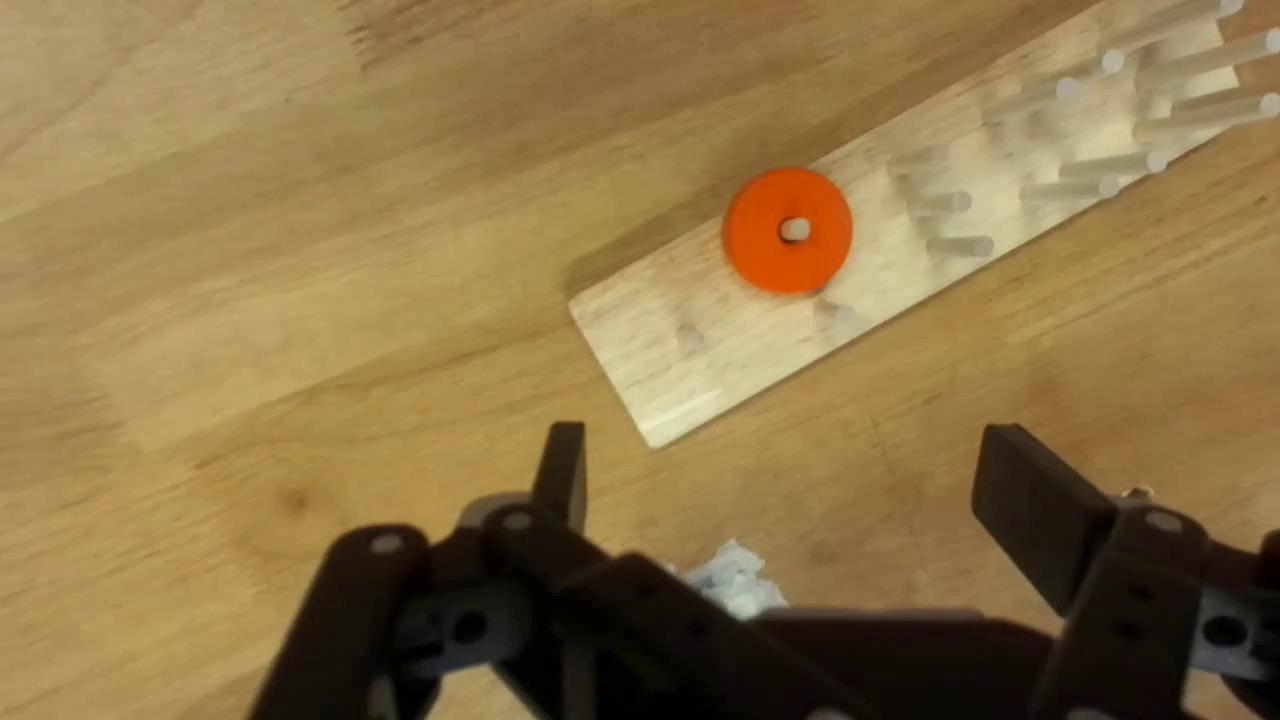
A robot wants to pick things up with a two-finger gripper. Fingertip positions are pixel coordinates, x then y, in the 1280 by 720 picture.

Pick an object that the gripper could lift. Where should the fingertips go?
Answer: [[1021, 47], [1063, 138]]

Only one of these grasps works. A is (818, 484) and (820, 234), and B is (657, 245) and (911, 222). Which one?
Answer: B

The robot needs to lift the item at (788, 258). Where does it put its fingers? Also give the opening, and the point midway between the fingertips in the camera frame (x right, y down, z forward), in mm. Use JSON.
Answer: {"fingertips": [[775, 132], [795, 329]], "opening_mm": 58, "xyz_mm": [42, -39, 218]}

